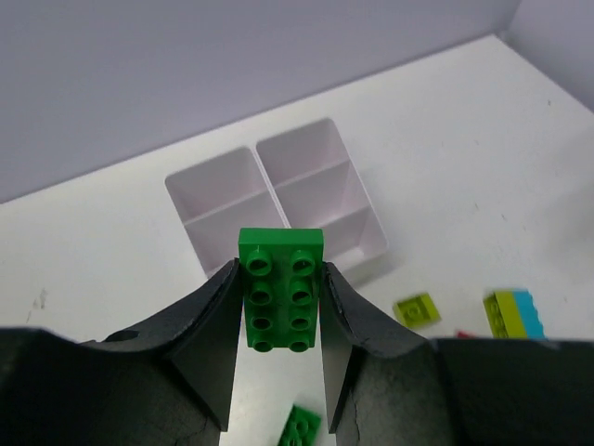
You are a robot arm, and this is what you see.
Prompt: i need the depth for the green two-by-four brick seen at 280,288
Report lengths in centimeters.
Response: approx. 14.2 centimeters

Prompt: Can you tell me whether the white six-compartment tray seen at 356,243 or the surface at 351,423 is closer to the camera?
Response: the surface at 351,423

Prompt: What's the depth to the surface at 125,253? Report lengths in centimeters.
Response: approx. 46.7 centimeters

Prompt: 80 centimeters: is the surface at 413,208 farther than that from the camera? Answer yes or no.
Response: no

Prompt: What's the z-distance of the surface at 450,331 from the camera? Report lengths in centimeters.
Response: approx. 41.3 centimeters

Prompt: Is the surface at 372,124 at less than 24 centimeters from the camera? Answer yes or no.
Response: no

